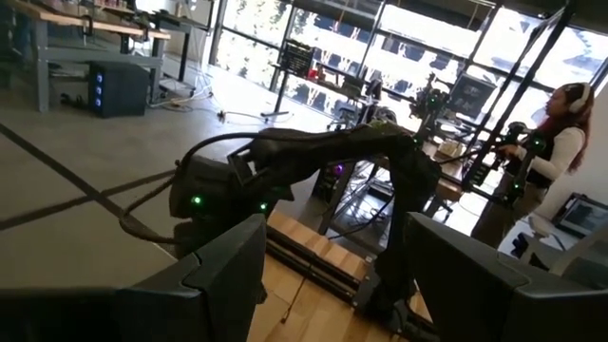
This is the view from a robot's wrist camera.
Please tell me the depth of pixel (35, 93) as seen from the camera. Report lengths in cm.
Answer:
Its depth is about 284.8 cm.
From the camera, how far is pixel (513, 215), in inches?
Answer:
79.4 in from the camera.
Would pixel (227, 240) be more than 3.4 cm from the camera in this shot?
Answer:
yes
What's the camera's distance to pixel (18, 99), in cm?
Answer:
The depth is 286.6 cm.
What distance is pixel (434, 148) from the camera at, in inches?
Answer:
Maybe 90.6 in.
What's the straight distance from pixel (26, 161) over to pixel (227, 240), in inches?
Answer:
Just about 110.8 in.
